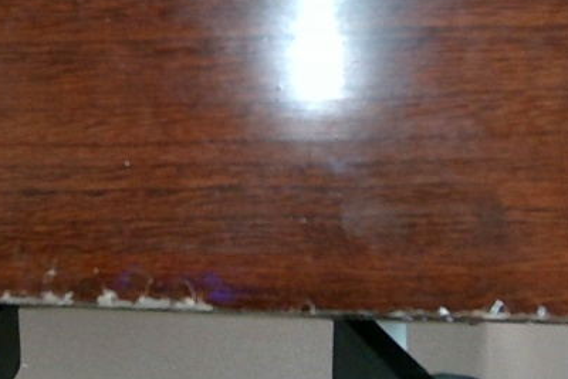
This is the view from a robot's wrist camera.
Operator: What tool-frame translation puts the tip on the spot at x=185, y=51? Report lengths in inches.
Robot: right 0.1in, up 3.1in, back 1.7in
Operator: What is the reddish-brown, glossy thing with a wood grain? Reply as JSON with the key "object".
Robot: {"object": "wooden tabletop or panel"}
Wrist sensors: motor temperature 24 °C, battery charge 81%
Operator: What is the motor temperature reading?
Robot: 24 °C
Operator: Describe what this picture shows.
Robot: A close view of a shiny brown wood-grain surface with a bright reflection on it and a chipped, worn lower edge, with a pale area and dark shapes below.
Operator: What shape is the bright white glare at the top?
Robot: A tall, upright oblong
